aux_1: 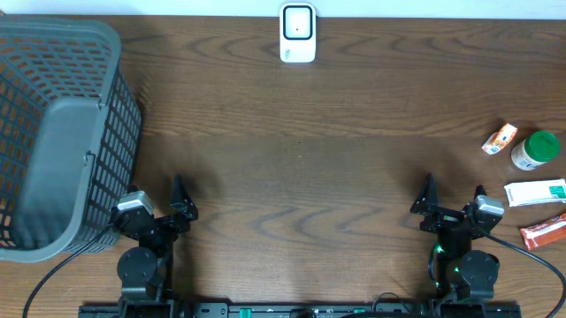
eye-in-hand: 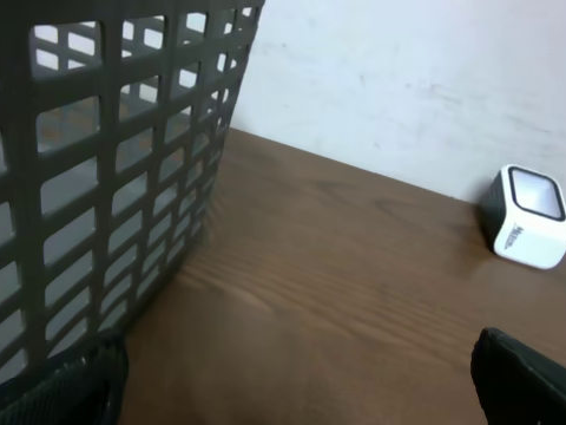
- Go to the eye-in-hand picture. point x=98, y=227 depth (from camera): 16.3 cm
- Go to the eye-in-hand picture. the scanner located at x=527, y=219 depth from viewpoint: 45.9 cm
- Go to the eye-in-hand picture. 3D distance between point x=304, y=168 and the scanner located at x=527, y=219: 30.3 cm
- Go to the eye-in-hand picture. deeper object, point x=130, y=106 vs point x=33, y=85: Point x=130, y=106
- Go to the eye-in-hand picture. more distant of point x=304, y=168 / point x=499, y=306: Point x=304, y=168
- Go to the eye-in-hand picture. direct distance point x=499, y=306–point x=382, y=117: 30.9 cm
